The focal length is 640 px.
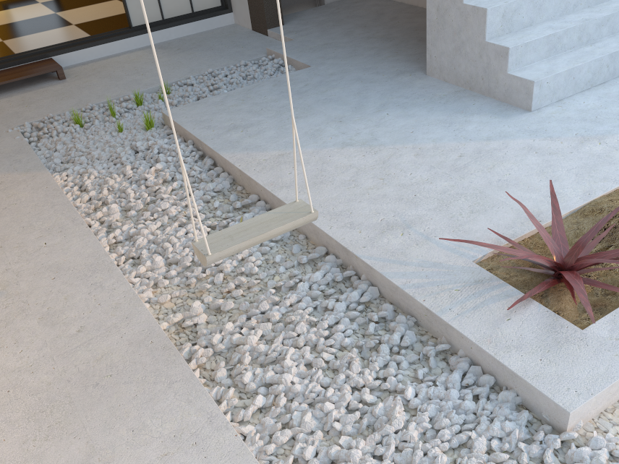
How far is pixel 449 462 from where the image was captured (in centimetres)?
189

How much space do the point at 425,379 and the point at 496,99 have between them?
92.6 inches

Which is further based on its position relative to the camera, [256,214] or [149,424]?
[256,214]

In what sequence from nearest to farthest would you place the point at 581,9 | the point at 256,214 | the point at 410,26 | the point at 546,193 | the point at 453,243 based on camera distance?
the point at 453,243, the point at 546,193, the point at 256,214, the point at 581,9, the point at 410,26

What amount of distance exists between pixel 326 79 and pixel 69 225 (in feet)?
6.99

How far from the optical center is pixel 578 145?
333cm

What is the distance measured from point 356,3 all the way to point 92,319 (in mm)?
4682

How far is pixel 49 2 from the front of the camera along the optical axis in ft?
24.4

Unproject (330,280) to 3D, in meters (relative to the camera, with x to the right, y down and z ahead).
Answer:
(0.09, 0.21, 2.72)

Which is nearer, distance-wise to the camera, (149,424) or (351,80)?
(149,424)

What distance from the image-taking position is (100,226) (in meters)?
3.36

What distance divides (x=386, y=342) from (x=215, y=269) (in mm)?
923

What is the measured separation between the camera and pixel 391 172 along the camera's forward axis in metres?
3.30

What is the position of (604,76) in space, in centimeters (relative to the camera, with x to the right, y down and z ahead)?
(184, -97, 399)

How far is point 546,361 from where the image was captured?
6.76ft

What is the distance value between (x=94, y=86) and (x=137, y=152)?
1392 mm

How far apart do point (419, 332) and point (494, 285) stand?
344 millimetres

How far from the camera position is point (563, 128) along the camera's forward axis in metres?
3.53

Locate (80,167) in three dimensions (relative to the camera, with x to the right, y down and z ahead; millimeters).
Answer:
(-1389, -389, 3969)

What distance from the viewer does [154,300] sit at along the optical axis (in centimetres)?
276

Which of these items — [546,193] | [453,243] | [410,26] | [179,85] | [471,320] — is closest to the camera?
[471,320]

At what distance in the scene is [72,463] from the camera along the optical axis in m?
2.00

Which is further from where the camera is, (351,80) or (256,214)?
(351,80)
